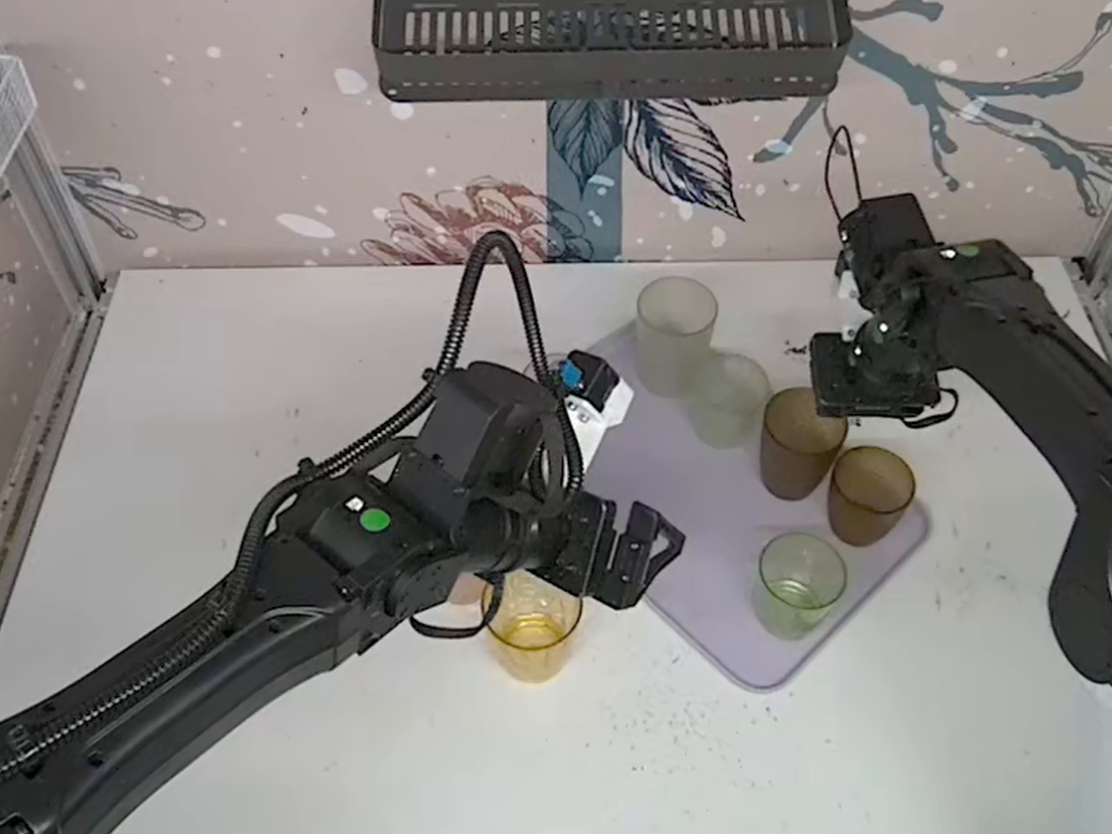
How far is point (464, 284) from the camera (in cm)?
59.8
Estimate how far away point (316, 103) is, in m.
1.102
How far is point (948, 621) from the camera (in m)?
0.961
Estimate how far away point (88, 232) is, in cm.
122.6
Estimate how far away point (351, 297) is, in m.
1.238
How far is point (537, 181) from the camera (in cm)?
119.0
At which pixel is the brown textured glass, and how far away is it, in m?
(872, 486), 0.996 m
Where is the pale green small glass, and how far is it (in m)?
(729, 394), 1.076 m
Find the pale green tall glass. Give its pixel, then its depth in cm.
(678, 314), 105.5 cm
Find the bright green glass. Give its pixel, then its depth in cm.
(801, 579), 95.8 cm
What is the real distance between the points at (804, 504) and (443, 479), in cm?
53.6
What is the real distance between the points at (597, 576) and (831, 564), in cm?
32.2
